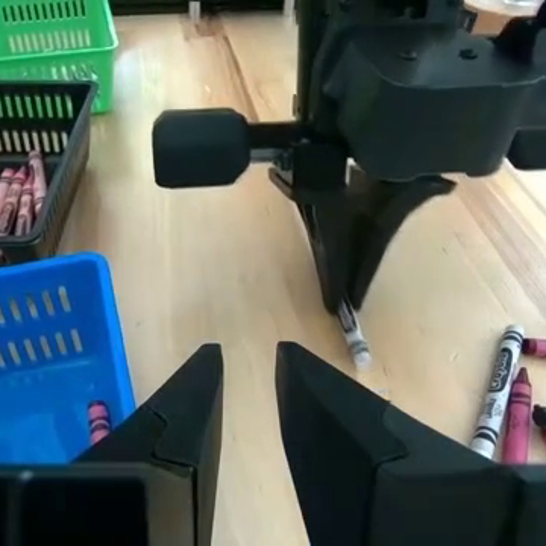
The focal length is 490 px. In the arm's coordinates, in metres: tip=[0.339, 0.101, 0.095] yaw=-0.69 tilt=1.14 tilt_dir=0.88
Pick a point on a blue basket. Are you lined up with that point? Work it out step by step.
Blue basket: pixel (6, 331)
Spot straight below the gripper: (237, 527)
Error right in the picture ≈ -0.100 m
Error up in the picture ≈ 0.071 m
Picture right, in the arm's axes = (cos(yaw), sin(yaw)) = (cos(-0.69), sin(-0.69)) = (0.771, -0.637)
Picture up, in the arm's axes = (-sin(yaw), cos(yaw)) = (0.637, 0.771)
Move = error right × picture right + error up × picture up = -0.100 × (0.771, -0.637) + 0.071 × (0.637, 0.771) = (-0.032, 0.118) m
New position = tip + move = (0.339, 0.101) + (-0.032, 0.118) = (0.307, 0.219) m
Distance to move = √((-0.032)² + 0.118²) = 0.122 m
Lined up (within 0.02 m)? 0.122 ≥ 0.02, so no
